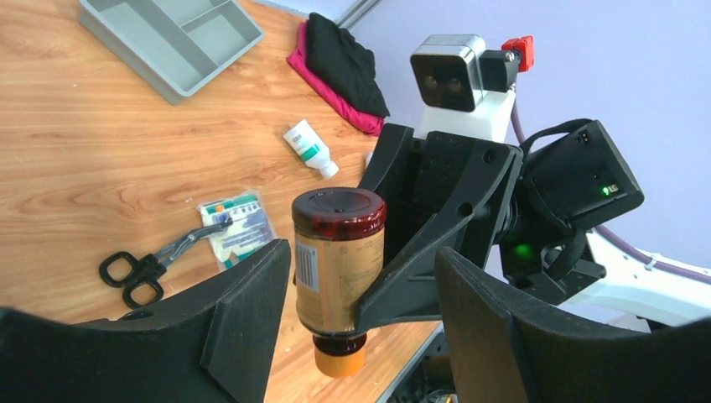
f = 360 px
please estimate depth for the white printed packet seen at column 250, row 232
0.460 m
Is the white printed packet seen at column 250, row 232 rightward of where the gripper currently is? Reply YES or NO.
NO
